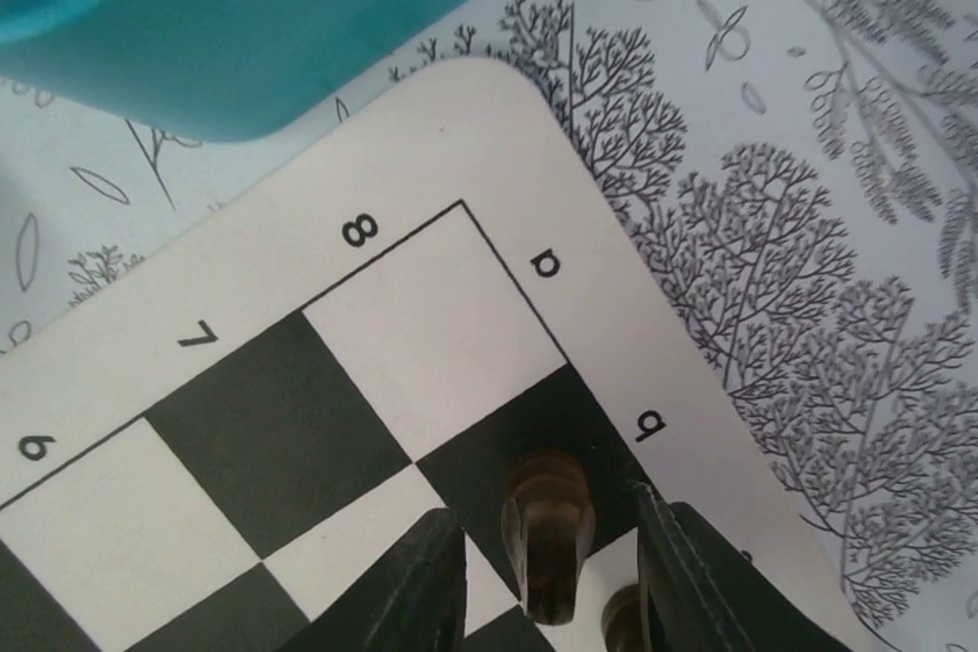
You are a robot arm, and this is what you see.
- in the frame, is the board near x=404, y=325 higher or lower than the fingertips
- Higher.
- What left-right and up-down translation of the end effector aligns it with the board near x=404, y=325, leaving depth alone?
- Left 3.1 cm; up 2.5 cm.
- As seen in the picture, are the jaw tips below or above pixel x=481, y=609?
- Above.
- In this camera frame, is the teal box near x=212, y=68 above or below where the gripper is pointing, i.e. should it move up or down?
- Up.
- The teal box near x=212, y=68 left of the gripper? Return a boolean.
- True
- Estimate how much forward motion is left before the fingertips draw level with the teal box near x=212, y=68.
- 1.1 cm.
